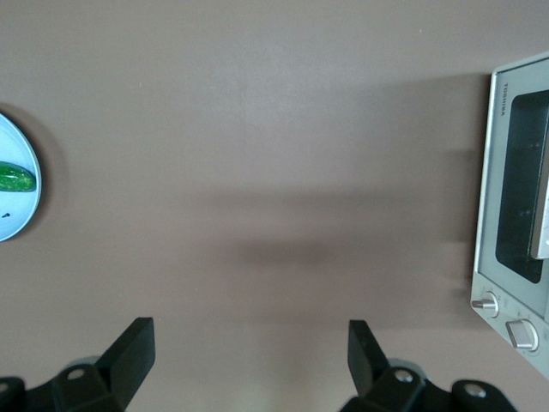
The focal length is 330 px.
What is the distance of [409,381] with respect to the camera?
9.2cm

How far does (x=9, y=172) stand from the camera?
1.679 feet

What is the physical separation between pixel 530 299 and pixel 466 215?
0.164 m

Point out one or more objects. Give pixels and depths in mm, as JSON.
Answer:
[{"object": "oven door", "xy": [513, 184], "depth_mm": 438}]

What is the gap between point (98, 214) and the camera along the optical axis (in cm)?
54.3

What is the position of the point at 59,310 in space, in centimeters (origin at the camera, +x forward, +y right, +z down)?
(58.0, -38.8, 18.4)

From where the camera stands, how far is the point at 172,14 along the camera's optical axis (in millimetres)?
480

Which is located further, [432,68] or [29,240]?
[29,240]

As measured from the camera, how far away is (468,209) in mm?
528

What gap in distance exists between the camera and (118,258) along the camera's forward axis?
558mm

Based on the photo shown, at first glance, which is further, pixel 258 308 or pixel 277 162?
pixel 258 308

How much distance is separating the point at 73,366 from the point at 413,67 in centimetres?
53.4

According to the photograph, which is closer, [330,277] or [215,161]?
[215,161]

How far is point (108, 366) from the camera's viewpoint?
0.342 feet

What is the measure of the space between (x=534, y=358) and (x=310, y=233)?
1.067ft

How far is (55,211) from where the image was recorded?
1.785ft

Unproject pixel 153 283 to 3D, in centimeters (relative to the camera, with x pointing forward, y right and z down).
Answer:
(56.6, -21.5, 13.3)

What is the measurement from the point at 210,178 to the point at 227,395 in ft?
1.321
